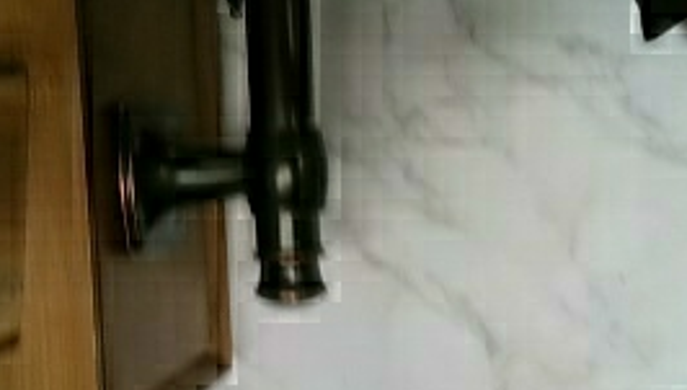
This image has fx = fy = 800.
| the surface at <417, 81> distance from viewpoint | 329mm |
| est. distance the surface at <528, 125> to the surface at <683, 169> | 58mm |
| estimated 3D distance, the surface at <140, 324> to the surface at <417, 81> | 148mm |
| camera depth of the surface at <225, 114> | 343mm |
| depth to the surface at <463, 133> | 327mm |
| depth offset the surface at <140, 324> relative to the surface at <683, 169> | -52mm |
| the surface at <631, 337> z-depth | 322mm |
